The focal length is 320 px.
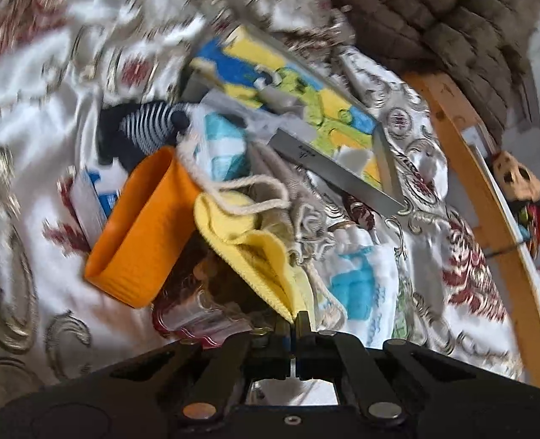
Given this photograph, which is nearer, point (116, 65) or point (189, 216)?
point (189, 216)

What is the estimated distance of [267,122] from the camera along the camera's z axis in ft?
1.118

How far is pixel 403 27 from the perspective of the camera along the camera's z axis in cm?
70.3

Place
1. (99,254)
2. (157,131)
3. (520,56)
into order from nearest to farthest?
(99,254) < (157,131) < (520,56)

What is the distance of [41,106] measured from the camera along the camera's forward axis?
0.179 metres

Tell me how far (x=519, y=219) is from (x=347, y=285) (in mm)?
626

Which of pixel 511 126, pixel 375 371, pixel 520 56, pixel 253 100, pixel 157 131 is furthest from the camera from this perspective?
pixel 511 126

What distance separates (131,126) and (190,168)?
0.302 ft

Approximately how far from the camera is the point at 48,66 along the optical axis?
0.210 metres

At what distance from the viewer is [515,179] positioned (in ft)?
2.073

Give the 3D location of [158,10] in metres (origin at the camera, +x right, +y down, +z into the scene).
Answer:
(-0.170, -0.312, 0.375)

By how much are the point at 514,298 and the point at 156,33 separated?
29.71 inches

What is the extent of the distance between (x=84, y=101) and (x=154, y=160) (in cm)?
8.8

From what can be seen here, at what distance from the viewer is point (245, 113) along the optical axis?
1.099 feet

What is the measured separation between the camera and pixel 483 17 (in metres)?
0.568

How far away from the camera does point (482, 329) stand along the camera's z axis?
0.413 metres

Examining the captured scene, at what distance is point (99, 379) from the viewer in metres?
0.064

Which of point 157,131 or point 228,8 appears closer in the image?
point 157,131

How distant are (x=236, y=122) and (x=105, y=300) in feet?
0.616

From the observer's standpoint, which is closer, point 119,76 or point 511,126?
point 119,76

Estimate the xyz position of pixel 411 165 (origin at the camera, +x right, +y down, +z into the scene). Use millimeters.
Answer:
(293, -118, 610)

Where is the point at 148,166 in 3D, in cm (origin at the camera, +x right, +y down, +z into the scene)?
(-8.3, -3.7, 20.4)

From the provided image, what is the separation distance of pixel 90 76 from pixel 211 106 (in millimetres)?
136
